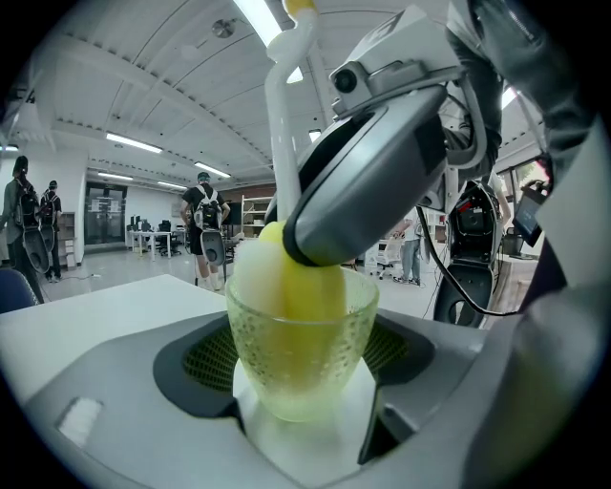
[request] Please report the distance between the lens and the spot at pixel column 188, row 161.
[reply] The spot at pixel column 188, row 161 lies at roughly 3.16 m from the camera.
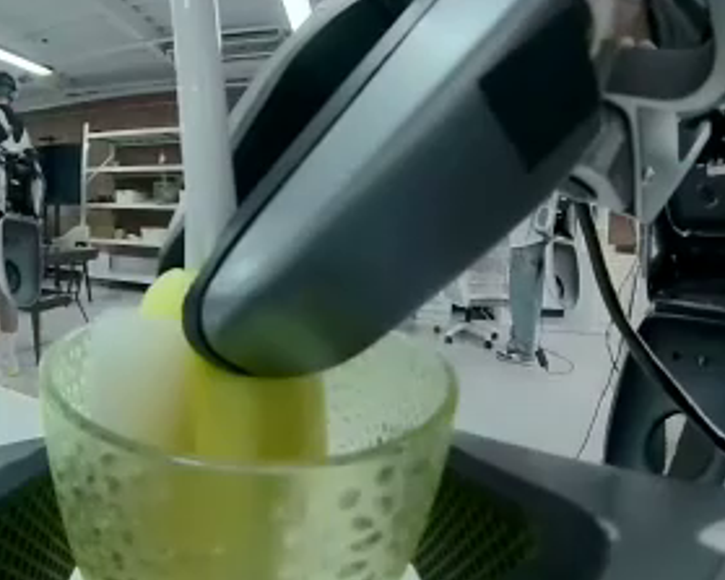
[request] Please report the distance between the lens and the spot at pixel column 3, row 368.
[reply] The spot at pixel column 3, row 368 lies at roughly 1.45 m from the camera.
